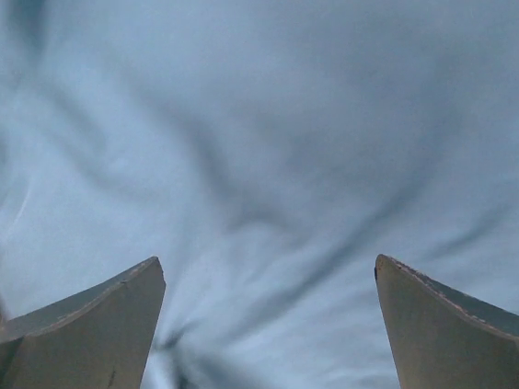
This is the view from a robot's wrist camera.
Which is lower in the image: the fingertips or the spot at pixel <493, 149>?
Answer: The fingertips.
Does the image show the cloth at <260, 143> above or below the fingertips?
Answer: Above.
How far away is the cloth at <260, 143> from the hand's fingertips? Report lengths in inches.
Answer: 4.7 inches.
